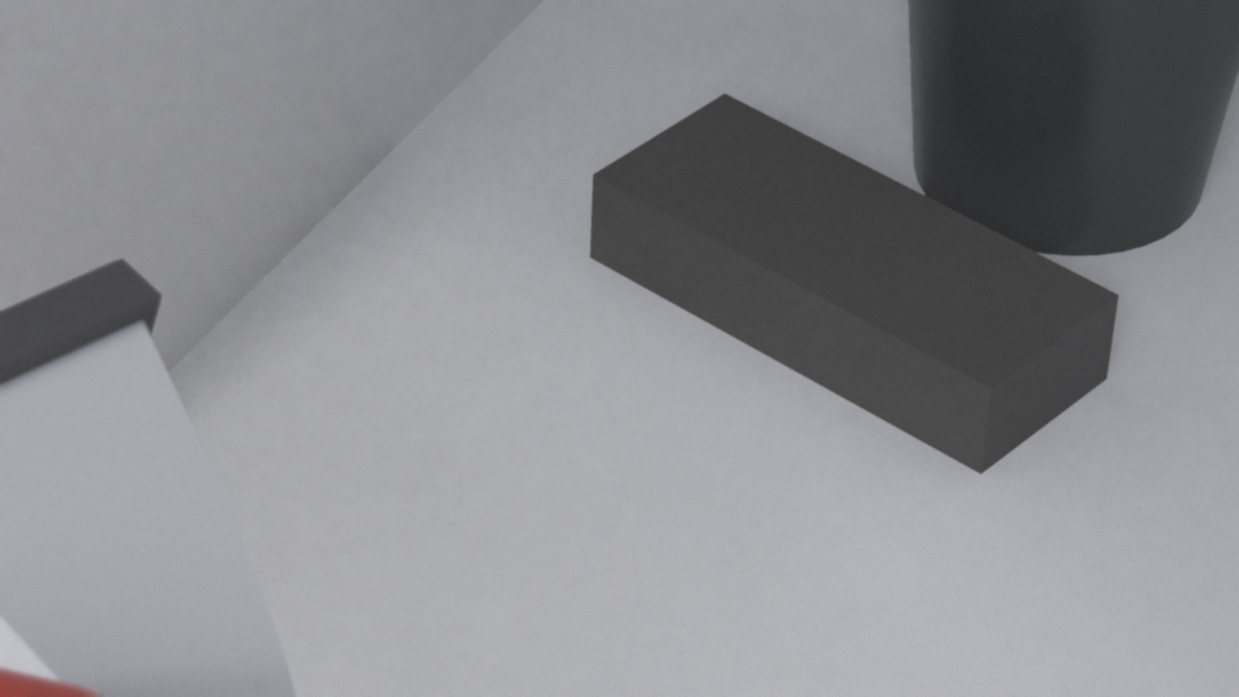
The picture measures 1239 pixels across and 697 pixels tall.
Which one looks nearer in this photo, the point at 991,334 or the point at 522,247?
the point at 991,334

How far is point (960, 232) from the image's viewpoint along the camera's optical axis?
0.701 m

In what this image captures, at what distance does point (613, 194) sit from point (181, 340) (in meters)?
0.085

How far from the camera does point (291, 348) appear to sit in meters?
0.698

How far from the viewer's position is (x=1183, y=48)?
69.8 cm

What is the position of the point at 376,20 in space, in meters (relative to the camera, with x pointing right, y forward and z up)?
(-0.046, 0.725, 0.062)

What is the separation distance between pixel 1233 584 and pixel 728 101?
0.475ft

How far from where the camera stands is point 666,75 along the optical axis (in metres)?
0.774

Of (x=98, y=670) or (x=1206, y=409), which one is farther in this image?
(x=1206, y=409)

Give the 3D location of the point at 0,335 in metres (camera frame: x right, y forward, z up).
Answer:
(-0.050, 0.308, 0.001)

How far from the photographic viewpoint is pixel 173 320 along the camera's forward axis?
686 mm

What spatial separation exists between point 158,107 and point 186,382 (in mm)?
58

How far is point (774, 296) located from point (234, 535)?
1.290 ft

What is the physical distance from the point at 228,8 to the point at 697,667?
0.144 meters

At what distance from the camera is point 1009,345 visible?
67.4 cm

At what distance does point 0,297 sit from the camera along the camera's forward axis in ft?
2.058

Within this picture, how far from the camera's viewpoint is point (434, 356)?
697mm

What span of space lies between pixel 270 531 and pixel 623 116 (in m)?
0.144

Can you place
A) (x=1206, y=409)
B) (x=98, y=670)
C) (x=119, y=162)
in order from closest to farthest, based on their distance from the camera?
(x=98, y=670)
(x=119, y=162)
(x=1206, y=409)

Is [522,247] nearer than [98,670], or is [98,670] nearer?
[98,670]

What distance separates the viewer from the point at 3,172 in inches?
24.24

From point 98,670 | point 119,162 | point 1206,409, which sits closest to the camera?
point 98,670

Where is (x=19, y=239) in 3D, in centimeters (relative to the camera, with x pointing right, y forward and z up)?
(-9.9, 62.7, 1.8)
